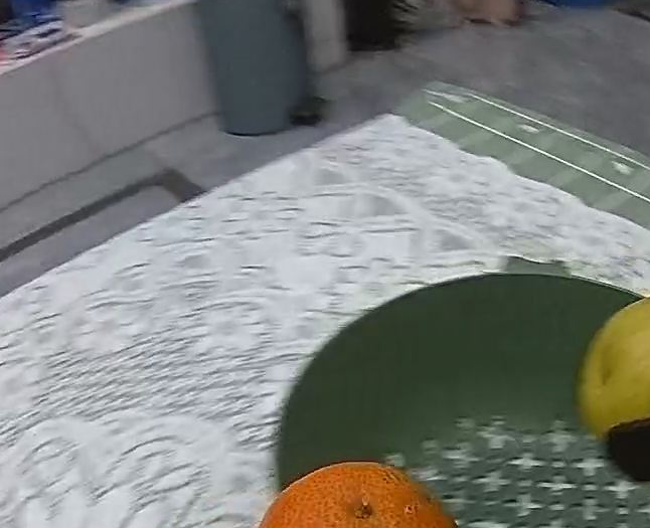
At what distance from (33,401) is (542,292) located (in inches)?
12.15

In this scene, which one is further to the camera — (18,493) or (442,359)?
(18,493)

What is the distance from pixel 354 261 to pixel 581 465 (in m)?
0.222

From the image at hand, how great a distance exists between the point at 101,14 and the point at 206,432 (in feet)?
5.113

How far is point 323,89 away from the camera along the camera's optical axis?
191.0 cm

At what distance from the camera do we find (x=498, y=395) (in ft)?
1.179

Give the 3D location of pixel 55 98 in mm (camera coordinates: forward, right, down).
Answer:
(1615, -609, -394)

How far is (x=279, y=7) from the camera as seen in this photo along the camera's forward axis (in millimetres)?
1583

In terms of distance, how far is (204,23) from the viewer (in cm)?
162.9

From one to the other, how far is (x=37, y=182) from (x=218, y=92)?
1.535 ft

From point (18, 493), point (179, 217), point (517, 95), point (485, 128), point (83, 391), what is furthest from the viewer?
point (517, 95)

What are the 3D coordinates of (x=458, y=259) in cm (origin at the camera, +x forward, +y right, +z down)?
(49.6, 8.8, -0.4)

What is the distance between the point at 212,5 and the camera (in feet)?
5.197

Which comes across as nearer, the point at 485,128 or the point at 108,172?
the point at 485,128

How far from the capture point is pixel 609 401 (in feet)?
0.662

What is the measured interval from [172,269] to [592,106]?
1.406m

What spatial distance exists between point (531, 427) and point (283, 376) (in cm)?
14.4

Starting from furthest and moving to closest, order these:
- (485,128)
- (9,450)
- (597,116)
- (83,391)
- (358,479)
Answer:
(597,116)
(485,128)
(83,391)
(9,450)
(358,479)

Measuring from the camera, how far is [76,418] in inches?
16.60

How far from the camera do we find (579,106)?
1683mm

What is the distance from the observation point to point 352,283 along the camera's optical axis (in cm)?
49.1

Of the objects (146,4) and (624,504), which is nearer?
(624,504)

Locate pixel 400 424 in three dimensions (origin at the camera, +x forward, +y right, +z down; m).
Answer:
(0.348, 0.036, 0.076)
